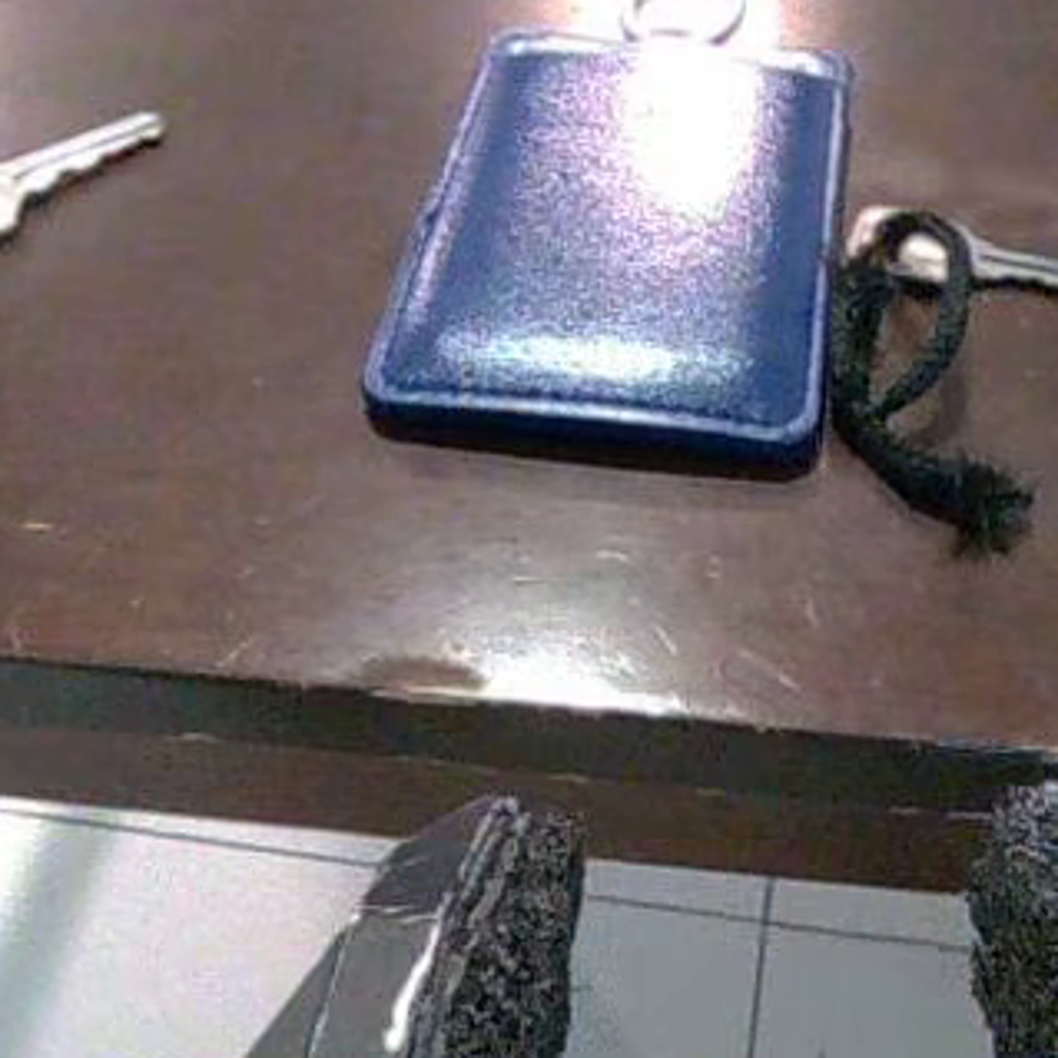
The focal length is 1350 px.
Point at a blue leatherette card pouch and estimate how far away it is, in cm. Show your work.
Pixel: (615, 273)
Opposite edges: (419, 223), (829, 261)
Size in the image = √((829 − 419)² + (261 − 223)²) = 412 px
Real size ≈ 6.8 cm
Distance = focal length × real size ÷ size in the image = 1350 × 6.8 ÷ 412 = 22.3 cm
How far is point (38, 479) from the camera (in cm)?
20.1
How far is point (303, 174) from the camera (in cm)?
24.4
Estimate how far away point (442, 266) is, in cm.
21.7
